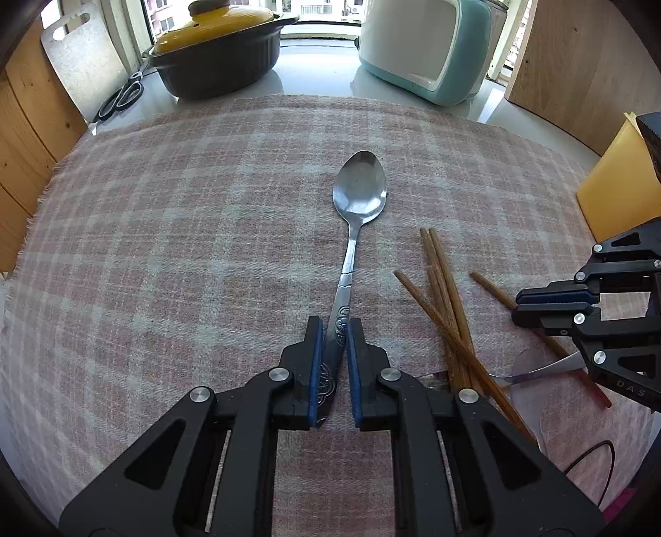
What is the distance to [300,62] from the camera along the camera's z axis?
0.861 feet

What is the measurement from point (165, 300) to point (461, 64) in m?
0.284

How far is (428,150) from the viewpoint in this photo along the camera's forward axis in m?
0.186

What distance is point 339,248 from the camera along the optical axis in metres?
0.146

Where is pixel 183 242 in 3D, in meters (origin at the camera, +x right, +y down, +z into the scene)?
(-0.095, -0.012, 0.143)

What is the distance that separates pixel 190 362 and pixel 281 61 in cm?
35.8

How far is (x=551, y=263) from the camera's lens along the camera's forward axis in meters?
0.150

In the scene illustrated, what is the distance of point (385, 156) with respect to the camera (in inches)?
7.08

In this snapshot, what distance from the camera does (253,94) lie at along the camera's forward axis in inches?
8.70

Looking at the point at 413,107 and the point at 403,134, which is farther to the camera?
the point at 413,107

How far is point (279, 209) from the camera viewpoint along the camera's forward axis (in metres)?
0.155

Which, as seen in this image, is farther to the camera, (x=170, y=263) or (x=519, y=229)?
(x=519, y=229)

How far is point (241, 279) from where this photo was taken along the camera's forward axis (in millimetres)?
135

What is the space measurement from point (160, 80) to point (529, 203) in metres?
0.527

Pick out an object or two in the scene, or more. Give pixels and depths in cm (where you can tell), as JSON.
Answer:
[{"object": "yellow lid", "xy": [215, 27]}, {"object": "steel spoon", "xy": [359, 186], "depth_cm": 16.2}, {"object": "grey board", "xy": [82, 62]}, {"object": "pink plaid cloth", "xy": [165, 248], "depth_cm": 14.1}, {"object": "yellow container", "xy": [612, 186]}]

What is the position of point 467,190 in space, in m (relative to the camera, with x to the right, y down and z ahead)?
(0.105, -0.054, 0.172)

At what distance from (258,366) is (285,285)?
0.149ft

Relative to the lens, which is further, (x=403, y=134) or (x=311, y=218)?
(x=403, y=134)
